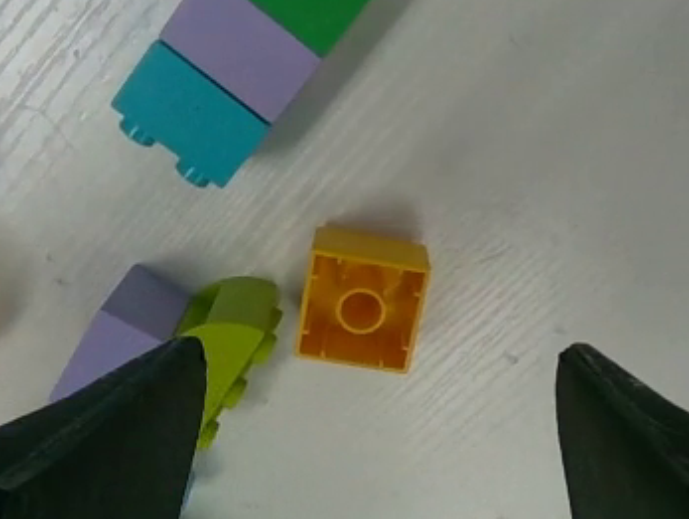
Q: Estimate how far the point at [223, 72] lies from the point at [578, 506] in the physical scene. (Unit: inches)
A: The distance is about 4.6 inches.
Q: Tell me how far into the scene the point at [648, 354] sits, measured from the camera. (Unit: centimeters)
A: Approximately 23.2 centimeters.
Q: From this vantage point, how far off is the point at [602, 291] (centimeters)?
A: That's 22.5 centimeters.
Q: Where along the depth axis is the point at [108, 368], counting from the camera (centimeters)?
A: The point at [108, 368] sits about 20.2 centimeters away.
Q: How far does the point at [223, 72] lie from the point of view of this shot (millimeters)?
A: I'd say 176 millimeters.
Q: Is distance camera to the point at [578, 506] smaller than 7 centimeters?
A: no
